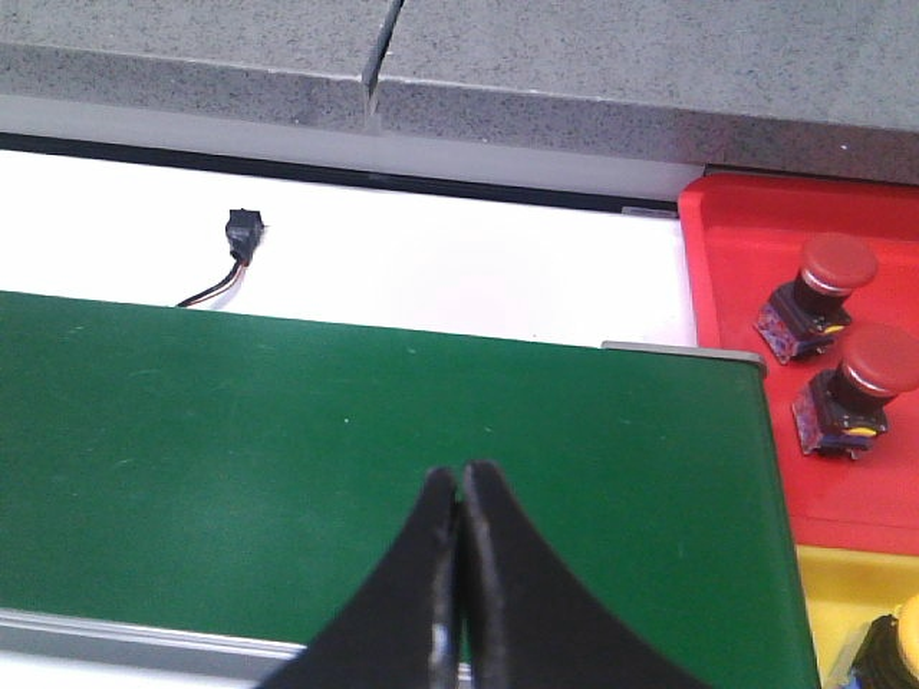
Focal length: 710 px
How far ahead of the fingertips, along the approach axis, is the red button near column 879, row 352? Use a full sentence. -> Along the tool axis, the red button near column 879, row 352 sits beyond the tool tip by 211 millimetres.
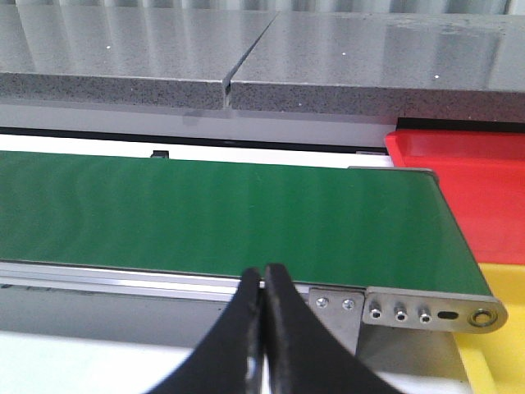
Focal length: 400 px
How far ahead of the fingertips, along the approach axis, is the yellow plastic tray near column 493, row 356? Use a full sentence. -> Along the tool axis, the yellow plastic tray near column 493, row 356 sits beyond the tool tip by 130 millimetres.
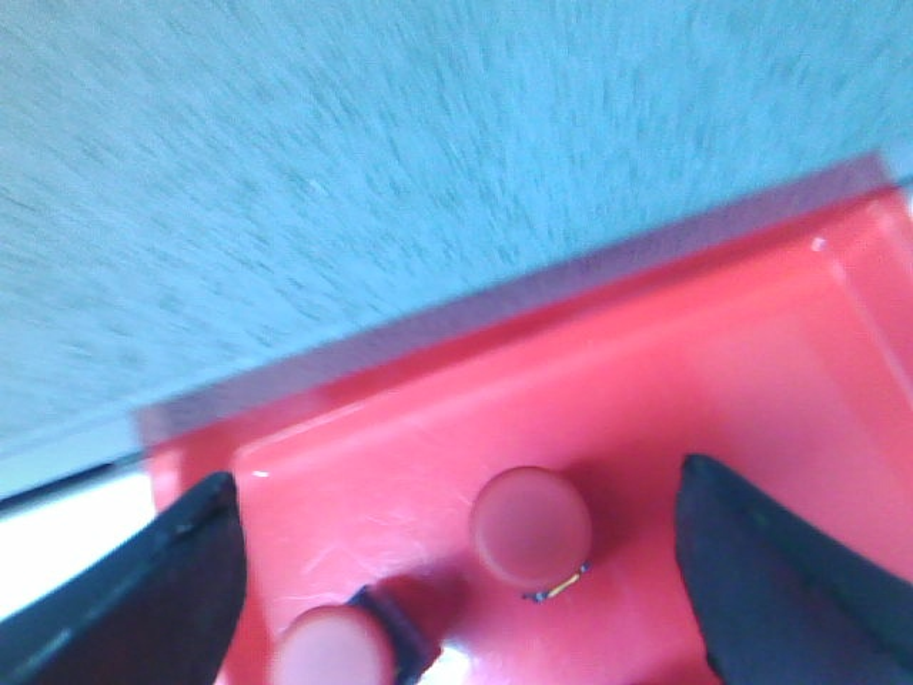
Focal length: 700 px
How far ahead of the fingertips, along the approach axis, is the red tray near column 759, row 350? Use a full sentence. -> Along the tool axis, the red tray near column 759, row 350 sits beyond the tool tip by 182 millimetres.
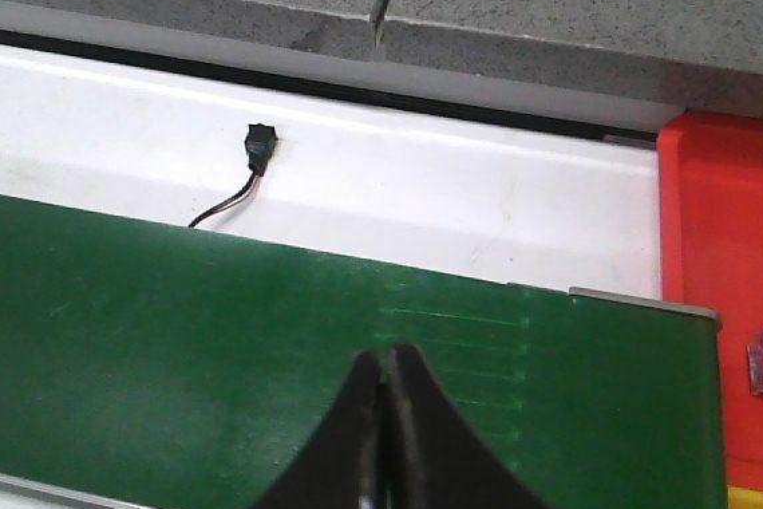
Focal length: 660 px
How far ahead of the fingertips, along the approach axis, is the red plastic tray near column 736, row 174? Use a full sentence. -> Along the tool axis, the red plastic tray near column 736, row 174 sits beyond the tool tip by 365 millimetres.
